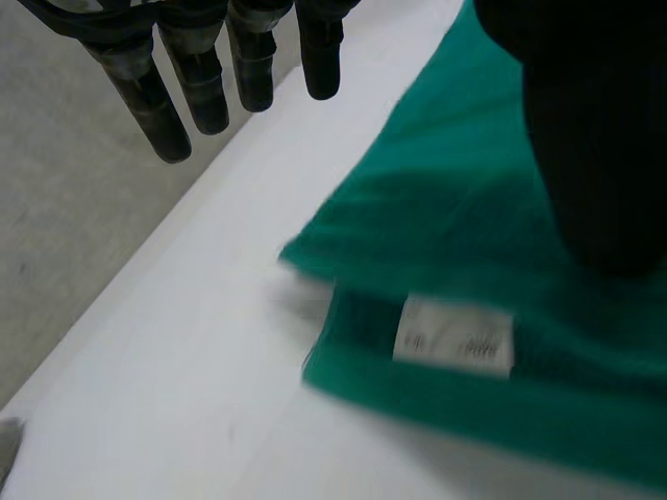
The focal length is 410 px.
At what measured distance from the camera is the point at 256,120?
0.645 metres

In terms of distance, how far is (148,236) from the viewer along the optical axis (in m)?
0.645

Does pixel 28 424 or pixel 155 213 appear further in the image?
pixel 155 213

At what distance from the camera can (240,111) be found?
2.295 feet

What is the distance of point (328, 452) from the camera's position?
152 millimetres

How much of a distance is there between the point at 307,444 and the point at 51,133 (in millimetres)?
604

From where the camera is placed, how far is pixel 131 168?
24.50 inches

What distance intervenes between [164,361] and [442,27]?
0.351 metres

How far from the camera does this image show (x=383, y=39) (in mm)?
449

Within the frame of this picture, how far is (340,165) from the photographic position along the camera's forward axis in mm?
305

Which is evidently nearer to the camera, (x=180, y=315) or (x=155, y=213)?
(x=180, y=315)

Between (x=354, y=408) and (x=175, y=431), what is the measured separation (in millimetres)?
123

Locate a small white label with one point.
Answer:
(455, 335)

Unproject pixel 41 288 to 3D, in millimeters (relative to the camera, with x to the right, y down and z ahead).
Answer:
(-416, 49, 575)

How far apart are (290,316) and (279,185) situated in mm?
171

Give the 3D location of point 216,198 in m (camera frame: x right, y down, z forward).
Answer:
(-0.141, -0.066, 0.487)

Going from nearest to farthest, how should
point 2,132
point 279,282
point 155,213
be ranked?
1. point 279,282
2. point 2,132
3. point 155,213

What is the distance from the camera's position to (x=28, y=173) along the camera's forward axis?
55.2 centimetres
